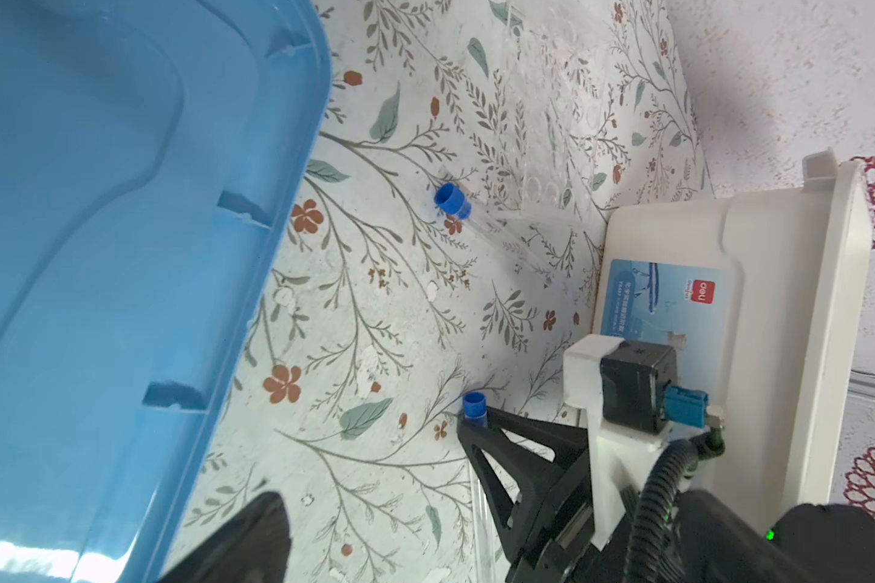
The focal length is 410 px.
If the camera moved only as far as the blue lid at (136, 73) is away, would it still fall short of the blue cap at (452, 202)?
Yes
To grab the blue cap at (452, 202) from the side while staying clear of the blue lid at (136, 73), approach from its left or right side, camera's view?
Right
For an observer way out past the blue cap at (452, 202) and the blue lid at (136, 73), facing the camera, which would be the background object, the blue cap at (452, 202) or the blue lid at (136, 73)?
The blue lid
If the gripper were lined up over the blue cap at (452, 202) but meant to reach the blue lid at (136, 73), which way should it shift in the image, right or left?
Left
